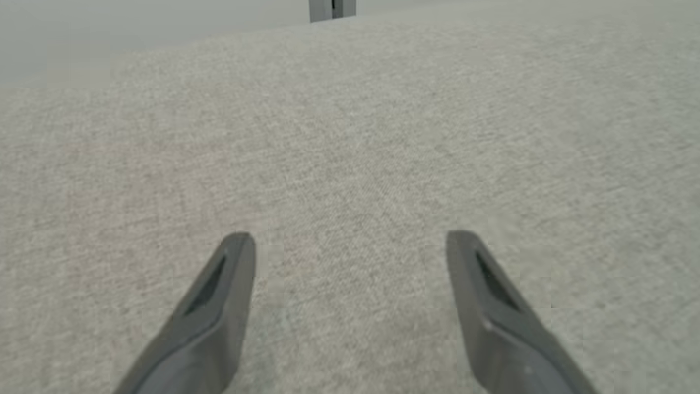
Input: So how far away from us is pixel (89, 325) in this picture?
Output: Somewhere near 0.116 meters.
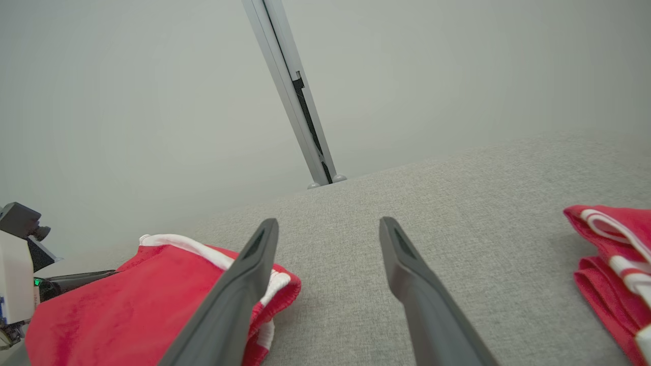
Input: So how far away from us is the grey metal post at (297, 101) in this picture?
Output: Somewhere near 0.579 meters.
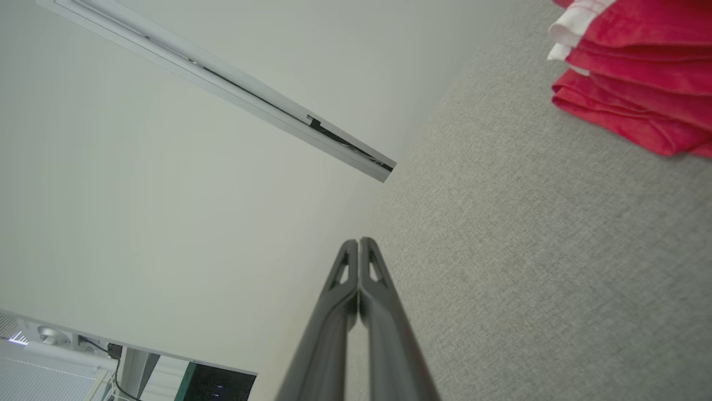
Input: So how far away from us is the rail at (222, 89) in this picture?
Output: Somewhere near 0.604 meters.
